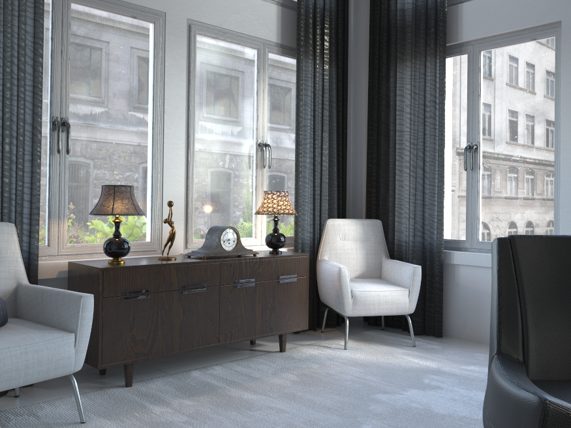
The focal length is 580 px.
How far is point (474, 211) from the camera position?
4.00 m

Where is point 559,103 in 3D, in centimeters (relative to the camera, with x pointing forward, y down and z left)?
(357, -69, -171)

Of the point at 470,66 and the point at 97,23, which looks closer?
the point at 97,23

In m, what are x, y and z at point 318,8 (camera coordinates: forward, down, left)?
(4.21, -1.51, -0.24)

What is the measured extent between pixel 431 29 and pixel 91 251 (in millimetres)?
2755

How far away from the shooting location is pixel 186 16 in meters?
3.61

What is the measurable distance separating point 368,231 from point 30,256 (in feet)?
7.63

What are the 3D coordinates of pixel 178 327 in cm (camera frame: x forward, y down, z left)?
(305, 60, 56)

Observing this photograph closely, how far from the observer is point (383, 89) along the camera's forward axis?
4.39 meters

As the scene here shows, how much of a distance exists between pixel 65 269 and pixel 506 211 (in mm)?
2770

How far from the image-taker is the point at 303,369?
325 centimetres

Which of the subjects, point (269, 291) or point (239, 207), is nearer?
point (269, 291)

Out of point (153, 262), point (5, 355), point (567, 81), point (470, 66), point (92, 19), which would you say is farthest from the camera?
point (470, 66)

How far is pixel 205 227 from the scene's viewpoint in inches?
149

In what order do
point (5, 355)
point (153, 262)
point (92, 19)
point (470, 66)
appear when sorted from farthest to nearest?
point (470, 66) → point (92, 19) → point (153, 262) → point (5, 355)

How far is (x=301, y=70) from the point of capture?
4106mm

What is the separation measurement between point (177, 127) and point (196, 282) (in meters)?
1.04

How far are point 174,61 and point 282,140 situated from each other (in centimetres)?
102

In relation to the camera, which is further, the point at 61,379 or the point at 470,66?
the point at 470,66

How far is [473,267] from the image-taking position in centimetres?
397

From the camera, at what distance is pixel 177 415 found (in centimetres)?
252

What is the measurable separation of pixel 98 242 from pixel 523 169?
2.70 meters

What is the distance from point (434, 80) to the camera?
4.08 metres
